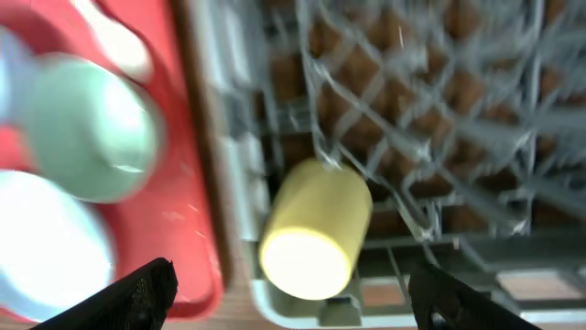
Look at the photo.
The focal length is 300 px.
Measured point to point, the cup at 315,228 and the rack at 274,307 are 7.0 cm apart.
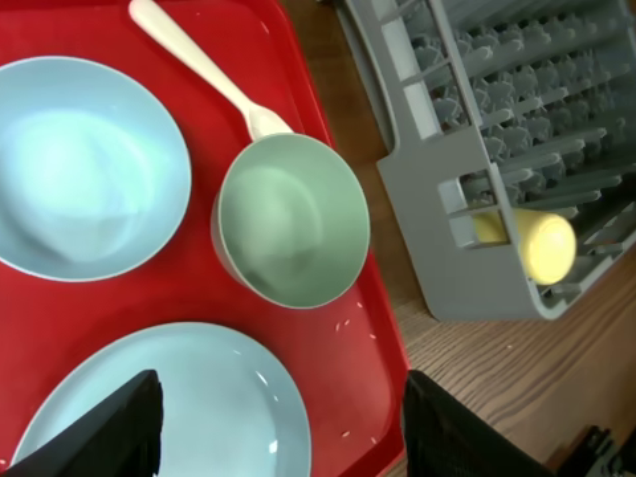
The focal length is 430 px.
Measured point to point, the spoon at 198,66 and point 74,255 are 15.5 cm apart.
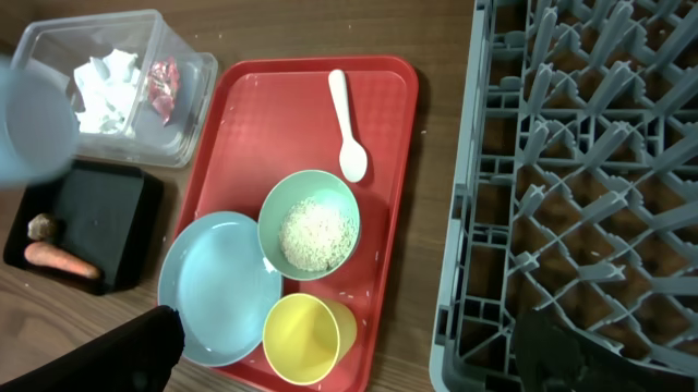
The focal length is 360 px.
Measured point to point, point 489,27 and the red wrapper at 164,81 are 41.2 cm apart.
